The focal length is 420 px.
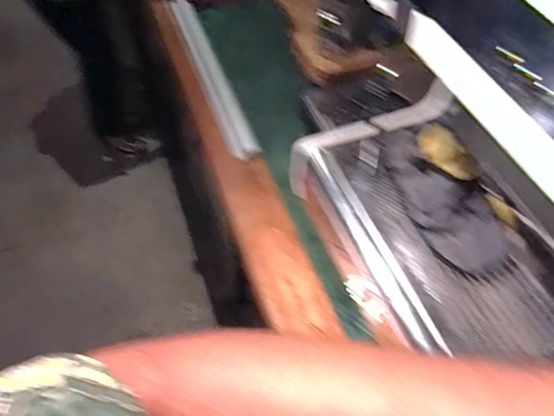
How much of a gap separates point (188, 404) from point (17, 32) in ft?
7.157

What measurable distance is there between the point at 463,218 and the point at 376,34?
466 mm

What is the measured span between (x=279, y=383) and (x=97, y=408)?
0.092 meters

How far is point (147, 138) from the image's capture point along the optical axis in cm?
184.1

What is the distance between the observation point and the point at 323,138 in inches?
22.43

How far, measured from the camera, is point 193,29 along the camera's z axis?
87.8 centimetres

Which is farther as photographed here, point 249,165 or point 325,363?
point 249,165

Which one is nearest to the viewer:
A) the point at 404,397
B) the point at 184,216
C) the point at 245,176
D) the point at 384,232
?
the point at 404,397

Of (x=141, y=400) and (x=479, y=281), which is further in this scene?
(x=479, y=281)

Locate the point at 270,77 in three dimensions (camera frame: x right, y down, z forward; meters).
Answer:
(-0.016, -0.279, 0.944)

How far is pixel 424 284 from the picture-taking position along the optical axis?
0.489m

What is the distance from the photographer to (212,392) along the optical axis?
0.209 metres

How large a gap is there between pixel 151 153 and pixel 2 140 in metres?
0.742

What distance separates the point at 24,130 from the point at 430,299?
2.057 meters

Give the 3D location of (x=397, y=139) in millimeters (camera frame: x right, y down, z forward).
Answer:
(154, -85, 564)

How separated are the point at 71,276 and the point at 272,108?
1234mm

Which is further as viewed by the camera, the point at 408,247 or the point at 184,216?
the point at 184,216

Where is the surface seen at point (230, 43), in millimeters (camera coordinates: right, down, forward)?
(-105, -360, 963)

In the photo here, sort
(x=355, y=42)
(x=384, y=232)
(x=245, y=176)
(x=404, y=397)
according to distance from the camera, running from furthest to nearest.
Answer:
(x=355, y=42) > (x=245, y=176) > (x=384, y=232) > (x=404, y=397)

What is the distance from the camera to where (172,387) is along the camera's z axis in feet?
0.700

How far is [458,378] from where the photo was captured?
0.615 feet

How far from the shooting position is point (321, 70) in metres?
0.806

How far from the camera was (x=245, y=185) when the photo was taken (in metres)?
0.671
